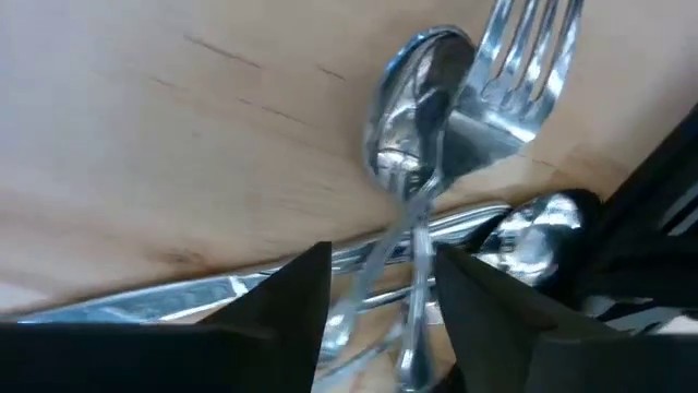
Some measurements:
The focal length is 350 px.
For this image, determine the depth of the point at x=568, y=98.
Answer: About 13.2 centimeters.
What distance is the spoon at x=409, y=142 from the camera at?
Answer: About 11.6 centimeters.
What distance is there between the point at x=341, y=297 and the spoon at x=409, y=142?
Answer: About 7.8 centimeters.
Let me know the depth of the point at x=620, y=167.
Answer: About 15.3 centimeters.
With the point at x=537, y=84 as zero, what's the depth of the point at x=341, y=297?
Answer: About 5.2 centimeters.
